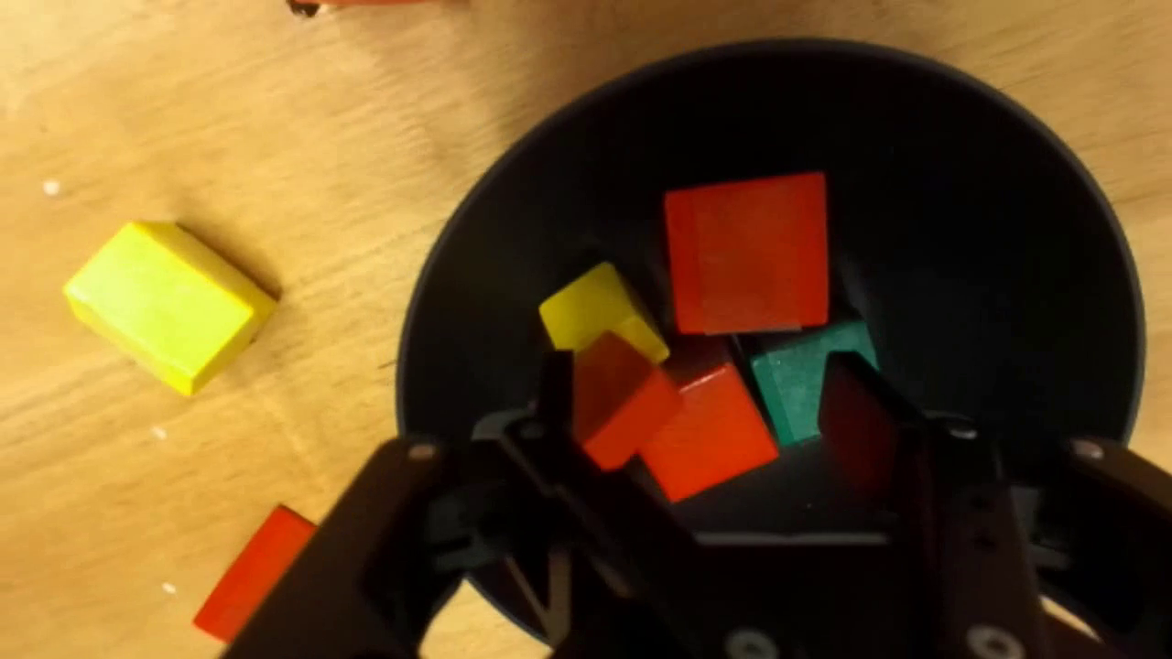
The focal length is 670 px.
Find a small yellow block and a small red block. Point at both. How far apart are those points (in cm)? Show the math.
Small yellow block: pixel (160, 296), depth ≈ 18.7 cm
Small red block: pixel (628, 401), depth ≈ 17.1 cm
Offset across the image ≈ 13.2 cm
Depth offset = 18.7 − 17.1 = 1.6 cm
Straight-line distance = √(offset across the image² + depth offset²) = √(13.2² + 1.6²) = 13.3 cm
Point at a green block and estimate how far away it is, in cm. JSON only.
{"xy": [791, 362], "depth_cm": 19.2}
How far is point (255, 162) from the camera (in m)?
0.204
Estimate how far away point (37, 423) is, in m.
0.242
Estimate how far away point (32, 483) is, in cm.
25.2
